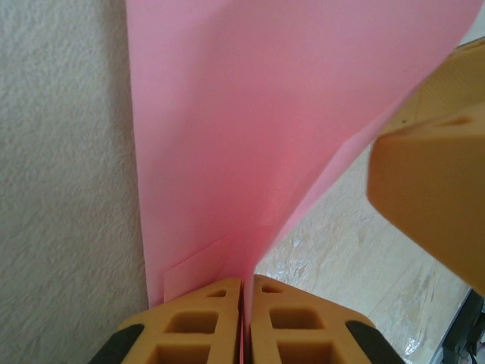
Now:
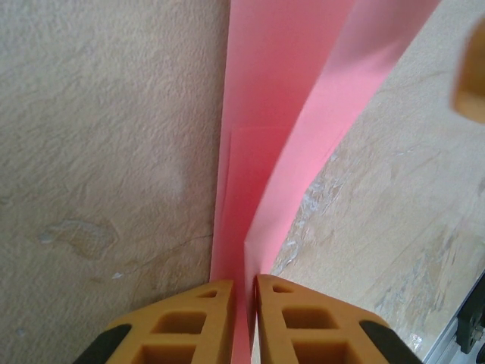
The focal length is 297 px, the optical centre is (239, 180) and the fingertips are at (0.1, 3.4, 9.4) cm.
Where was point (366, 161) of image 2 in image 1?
[331, 236]
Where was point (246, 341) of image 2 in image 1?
out of view
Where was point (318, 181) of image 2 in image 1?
[282, 268]
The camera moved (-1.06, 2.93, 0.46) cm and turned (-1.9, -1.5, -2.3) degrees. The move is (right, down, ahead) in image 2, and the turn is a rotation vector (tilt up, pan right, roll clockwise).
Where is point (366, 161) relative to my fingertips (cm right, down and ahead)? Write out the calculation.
In image 1: (331, 236)
Lens distortion: small
With the camera's turn undone = (331, 236) rotated by (1.9, 1.5, 2.3) degrees = (337, 230)
Shift in y = 230 - 161 = 69 px
Pixels from centre = 230 - 180 = 50 px
Depth = (focal length * move down - pixels from centre * move ahead) / shift = (297 * 2.93 - 50 * 0.46) / 69 = (870.21 - 23) / 69 = 847.21 / 69 = 12.3 cm
Right of the camera = (x - centre x) * depth / focal length = (366 - 239) * 12.3 / 297 = 5.3 cm
Down from the camera = (y - centre y) * depth / focal length = (161 - 180) * 12.3 / 297 = -0.8 cm
From the fingertips = (right, down, depth) - fingertips = (5.3, -0.8, 12.3) - (0.1, 3.4, 9.4) = (5.2, -4.2, 2.9) cm
Between the fingers? no
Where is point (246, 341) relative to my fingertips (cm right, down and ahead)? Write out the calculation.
In image 1: out of view, so can't triangulate
Estimated depth: about 9.0 cm
Right of the camera = (x - centre x) * depth / focal length = (246 - 239) * 9.0 / 297 = 0.2 cm
Down from the camera = (y - centre y) * depth / focal length = (341 - 180) * 9.0 / 297 = 4.9 cm
From the fingertips = (right, down, depth) - fingertips = (0.2, 4.9, 9.0) - (0.1, 3.4, 9.4) = (0.1, 1.5, -0.4) cm
Between the fingers? maybe
